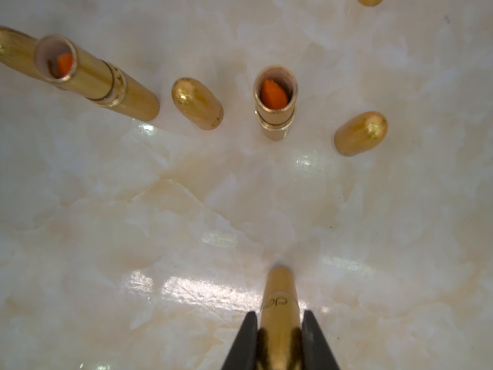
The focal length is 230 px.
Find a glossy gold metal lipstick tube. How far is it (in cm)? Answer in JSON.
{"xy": [278, 335], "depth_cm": 8.2}
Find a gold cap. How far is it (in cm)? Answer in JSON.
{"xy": [196, 103], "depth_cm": 10.9}
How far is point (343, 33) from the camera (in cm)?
13.8
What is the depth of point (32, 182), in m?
0.142
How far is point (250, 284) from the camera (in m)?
0.149
